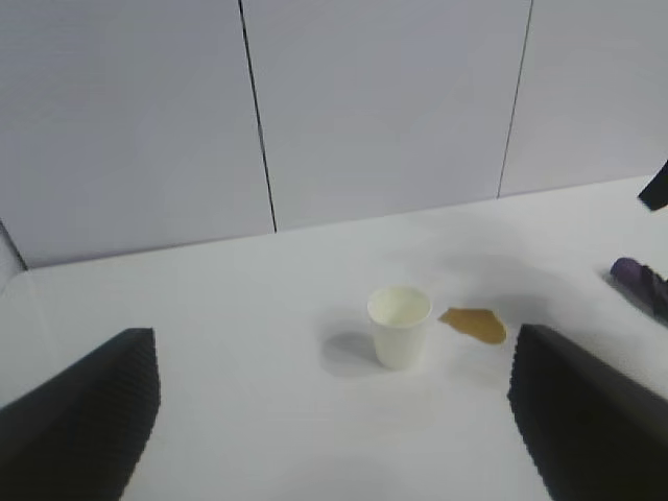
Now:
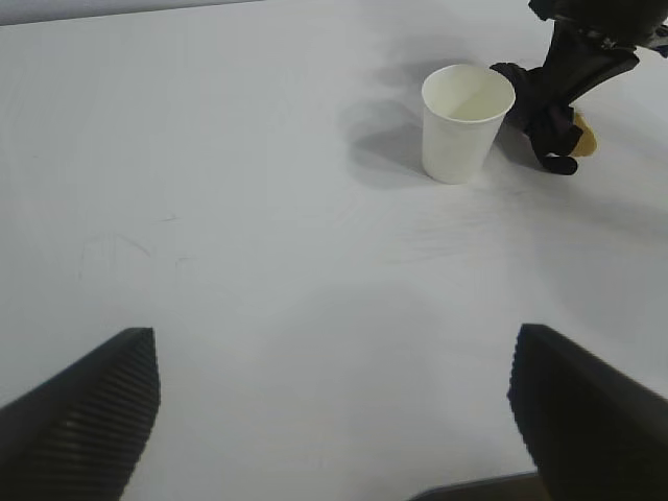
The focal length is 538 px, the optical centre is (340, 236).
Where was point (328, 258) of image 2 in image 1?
[304, 437]
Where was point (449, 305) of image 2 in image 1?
[398, 470]
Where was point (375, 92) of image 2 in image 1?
[339, 301]
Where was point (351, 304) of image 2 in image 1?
[322, 474]
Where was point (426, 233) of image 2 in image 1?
[380, 412]
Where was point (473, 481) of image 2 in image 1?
out of view
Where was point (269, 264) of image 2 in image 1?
[258, 445]
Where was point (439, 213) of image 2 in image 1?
[390, 395]
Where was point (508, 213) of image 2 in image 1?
[443, 392]
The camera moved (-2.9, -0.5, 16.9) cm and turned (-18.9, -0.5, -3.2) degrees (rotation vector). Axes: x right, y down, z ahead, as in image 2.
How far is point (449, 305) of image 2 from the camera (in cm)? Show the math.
Same point in image 1: (398, 470)
Lens distortion: small
With the camera's turn undone = (398, 470) rotated by (18.9, 0.5, 3.2) degrees = (391, 282)
Parallax in x = 391 - 449 = -58 px
Pixels from centre = 391 - 340 = 51 px
Depth = (focal length × move right - pixels from centre × move ahead) / parallax = (538 × (-2.9) - 51 × 16.9) / (-58) = (-1560.2 - 861.9) / (-58) = -2422.1 / (-58) = 41.8 cm
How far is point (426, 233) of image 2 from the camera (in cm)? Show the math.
Same point in image 1: (380, 412)
Lens distortion: small
With the camera's turn undone = (380, 412) rotated by (18.9, 0.5, 3.2) degrees = (378, 231)
Parallax in x = 378 - 426 = -48 px
Pixels from centre = 378 - 340 = 38 px
Depth = (focal length × move right - pixels from centre × move ahead) / parallax = (538 × (-2.9) - 38 × 16.9) / (-48) = (-1560.2 - 642.2) / (-48) = -2202.4 / (-48) = 45.9 cm
